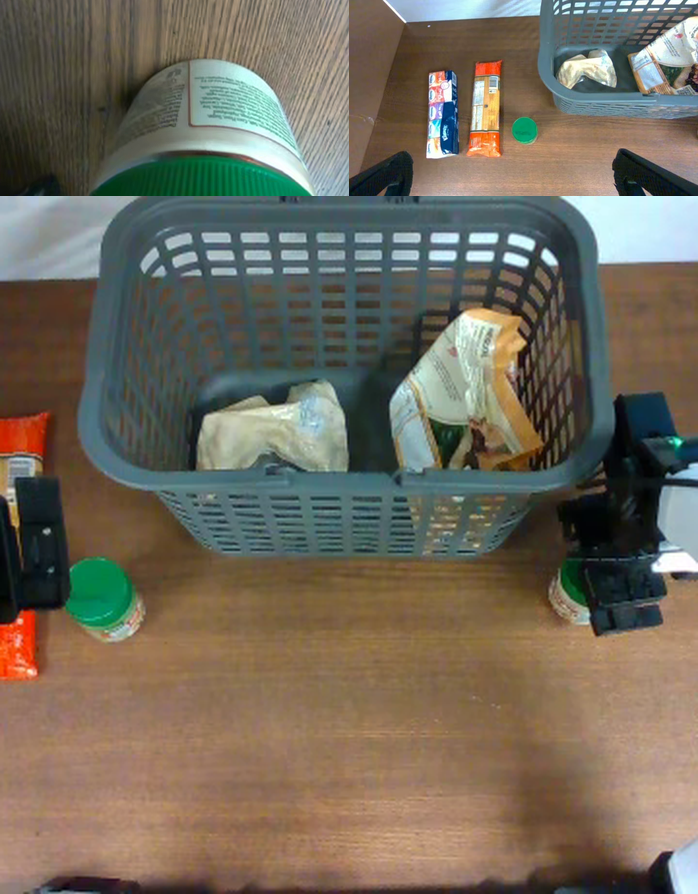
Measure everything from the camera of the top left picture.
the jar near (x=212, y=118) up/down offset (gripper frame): Up: 3.3 cm.
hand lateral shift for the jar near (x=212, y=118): Right: 0.1 cm.
